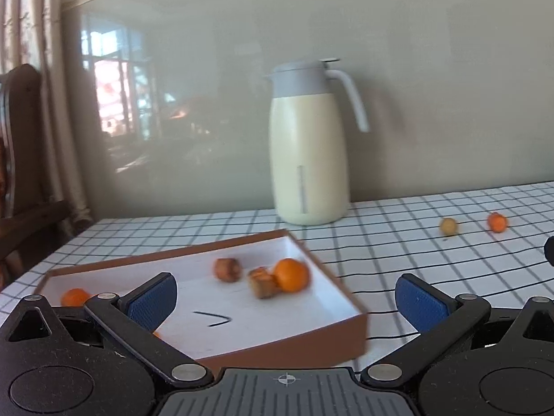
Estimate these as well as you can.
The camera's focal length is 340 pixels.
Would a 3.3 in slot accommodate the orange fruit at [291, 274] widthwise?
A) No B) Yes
B

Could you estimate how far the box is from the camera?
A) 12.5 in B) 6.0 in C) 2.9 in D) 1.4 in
A

